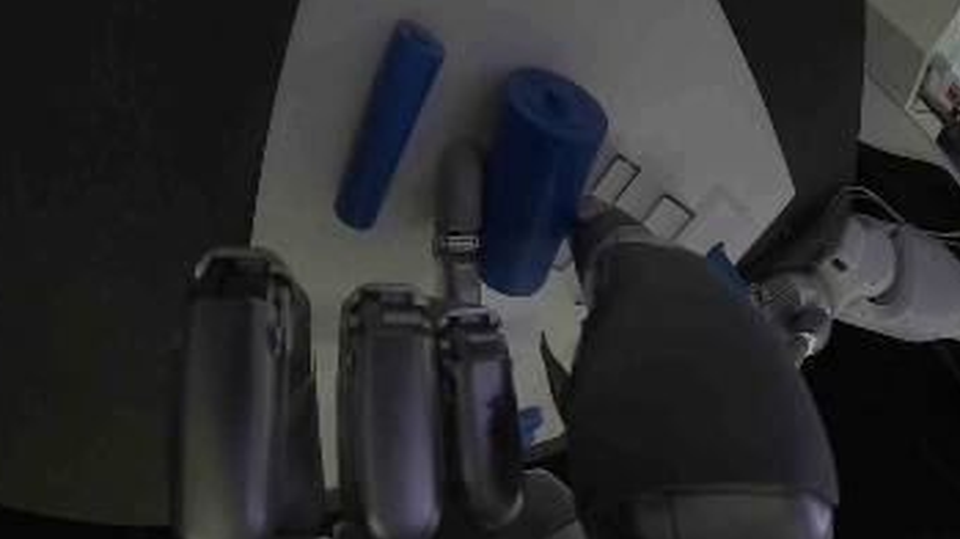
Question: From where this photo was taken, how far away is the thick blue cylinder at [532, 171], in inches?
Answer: Looks like 4.2 in.

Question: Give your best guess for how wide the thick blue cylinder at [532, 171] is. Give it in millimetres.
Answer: Roughly 29 mm.

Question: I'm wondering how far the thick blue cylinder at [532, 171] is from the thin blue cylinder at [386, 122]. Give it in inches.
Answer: 1.7 in

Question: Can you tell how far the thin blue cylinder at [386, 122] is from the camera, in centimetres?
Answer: The depth is 8.9 cm.

